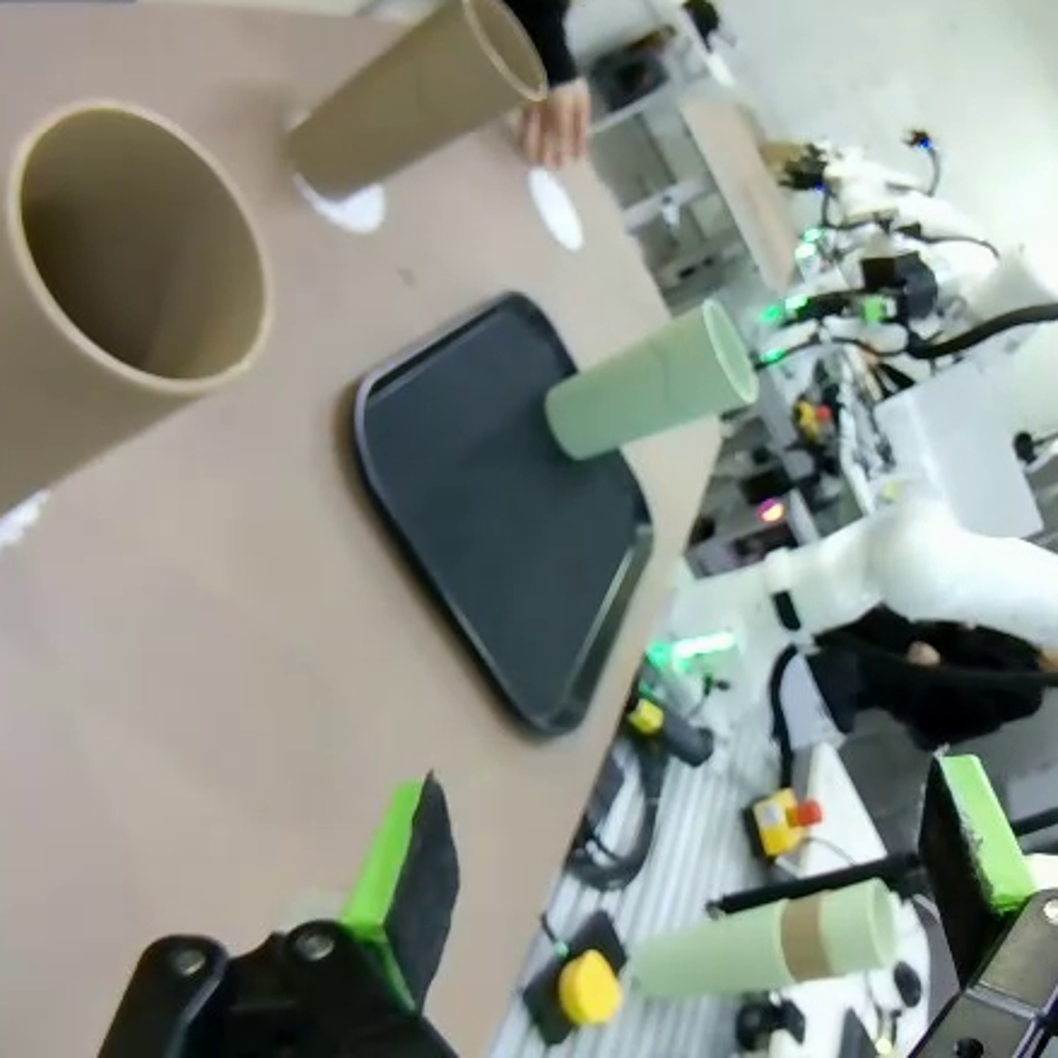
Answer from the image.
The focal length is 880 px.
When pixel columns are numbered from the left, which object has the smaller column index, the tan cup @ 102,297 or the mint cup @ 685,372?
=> The tan cup.
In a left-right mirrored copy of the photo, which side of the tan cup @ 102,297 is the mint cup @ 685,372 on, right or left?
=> Left.
